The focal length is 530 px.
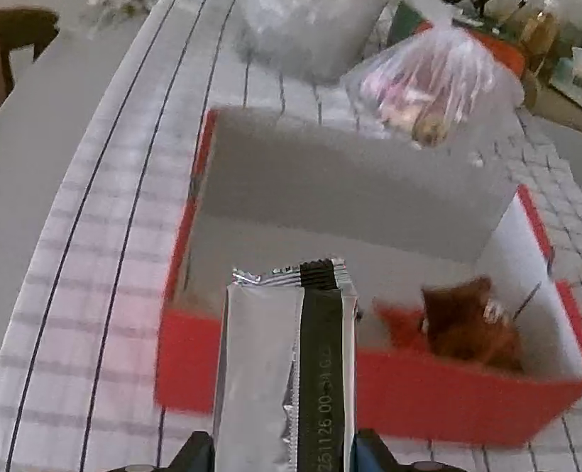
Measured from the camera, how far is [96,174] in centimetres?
48.2

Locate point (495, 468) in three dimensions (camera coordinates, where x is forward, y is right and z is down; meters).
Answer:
(0.347, 0.155, 0.169)

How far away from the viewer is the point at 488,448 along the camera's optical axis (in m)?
0.359

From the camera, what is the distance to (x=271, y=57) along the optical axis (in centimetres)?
72.4

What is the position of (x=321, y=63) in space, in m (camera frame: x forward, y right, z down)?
(0.716, 0.043, -0.243)

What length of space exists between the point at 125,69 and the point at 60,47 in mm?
139

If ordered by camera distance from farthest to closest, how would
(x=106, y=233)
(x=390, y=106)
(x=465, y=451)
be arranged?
(x=390, y=106) → (x=106, y=233) → (x=465, y=451)

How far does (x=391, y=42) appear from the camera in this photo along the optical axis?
0.763 m

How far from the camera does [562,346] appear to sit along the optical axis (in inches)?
13.37

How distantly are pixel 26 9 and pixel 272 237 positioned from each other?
60.5 cm

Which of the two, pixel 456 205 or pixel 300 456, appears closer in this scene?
pixel 300 456

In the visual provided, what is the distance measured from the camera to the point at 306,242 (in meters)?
0.476

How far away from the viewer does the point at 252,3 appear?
2.257 feet

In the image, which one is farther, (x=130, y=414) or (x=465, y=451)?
(x=465, y=451)

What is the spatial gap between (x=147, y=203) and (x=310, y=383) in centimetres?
36.2

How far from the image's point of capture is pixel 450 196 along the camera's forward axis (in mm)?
460

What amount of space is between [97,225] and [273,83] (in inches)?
14.15
